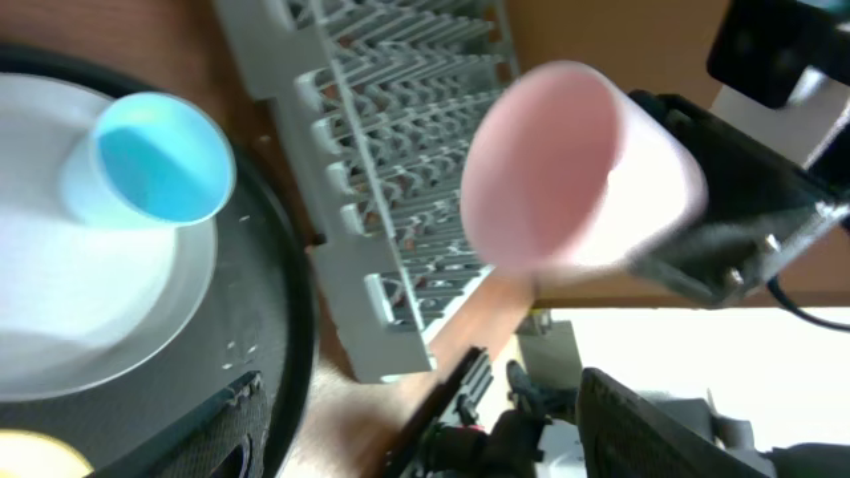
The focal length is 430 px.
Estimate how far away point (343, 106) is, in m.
0.37
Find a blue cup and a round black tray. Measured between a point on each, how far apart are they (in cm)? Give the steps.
Blue cup: pixel (149, 171), depth ≈ 30.2 cm
Round black tray: pixel (258, 307), depth ≈ 38.0 cm
Gap across the image ≈ 11.8 cm
Depth gap = 38.0 - 30.2 = 7.8 cm
Straight-line distance = sqrt(gap across the image^2 + depth gap^2) = sqrt(11.8^2 + 7.8^2) = 14.1 cm
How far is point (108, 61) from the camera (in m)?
0.31
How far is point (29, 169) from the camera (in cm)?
26.0
